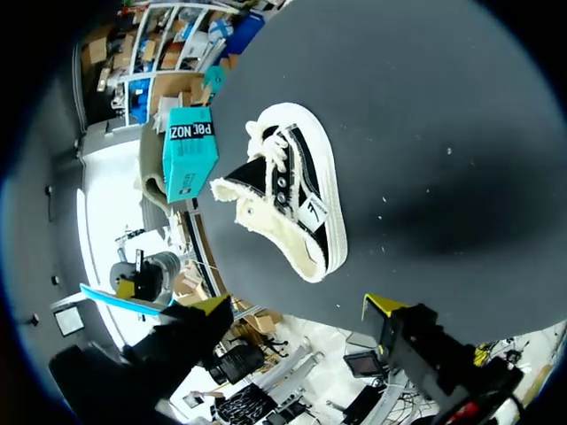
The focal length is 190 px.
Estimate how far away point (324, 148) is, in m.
0.222
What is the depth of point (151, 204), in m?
2.378
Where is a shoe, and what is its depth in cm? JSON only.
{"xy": [289, 216], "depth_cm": 19.5}
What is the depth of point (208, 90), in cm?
125.6
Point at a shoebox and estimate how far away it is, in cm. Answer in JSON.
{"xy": [188, 150], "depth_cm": 43.5}
